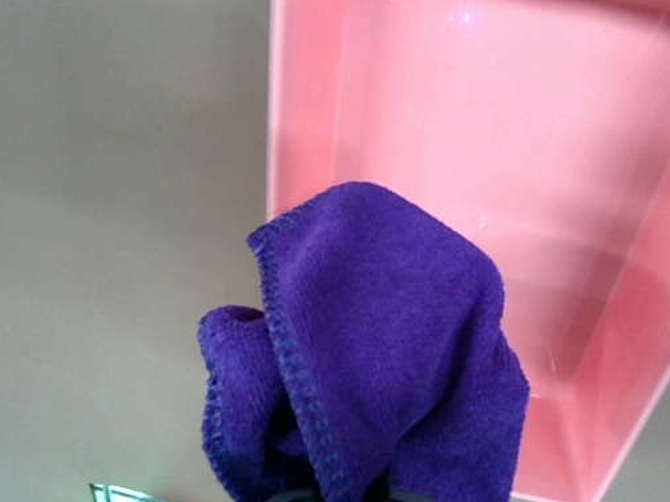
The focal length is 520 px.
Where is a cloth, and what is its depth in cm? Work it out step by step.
Position in the image: (375, 365)
Edges: (210, 460), (501, 307)
Size in pixels = √((501 - 210)² + (460 - 307)²) = 329 px
True size ≈ 9.6 cm
Depth = focal length · true size / size in pixels = 520 · 9.6 / 329 = 15.2 cm
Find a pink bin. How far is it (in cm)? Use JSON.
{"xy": [602, 122], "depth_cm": 32.4}
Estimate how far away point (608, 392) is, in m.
0.368
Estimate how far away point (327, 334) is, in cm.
13.7
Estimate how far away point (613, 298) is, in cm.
38.6
